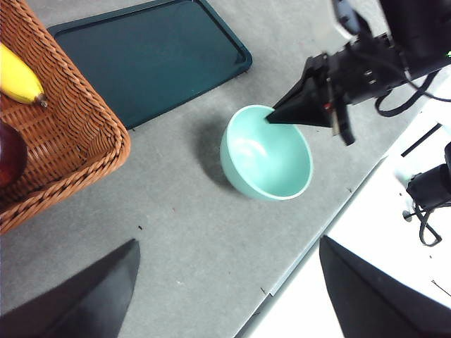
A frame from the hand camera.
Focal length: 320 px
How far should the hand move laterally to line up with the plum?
Probably 189 mm to the left.
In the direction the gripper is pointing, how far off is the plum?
158 mm or so.
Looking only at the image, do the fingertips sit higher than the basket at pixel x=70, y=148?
No.
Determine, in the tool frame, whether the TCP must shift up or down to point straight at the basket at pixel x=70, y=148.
It's down.
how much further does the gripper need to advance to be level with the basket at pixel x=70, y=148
Roughly 229 mm ahead of the tips.
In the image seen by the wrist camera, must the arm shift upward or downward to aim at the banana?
Up, in its own frame.
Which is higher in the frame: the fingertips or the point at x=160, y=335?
The fingertips are higher in the frame.
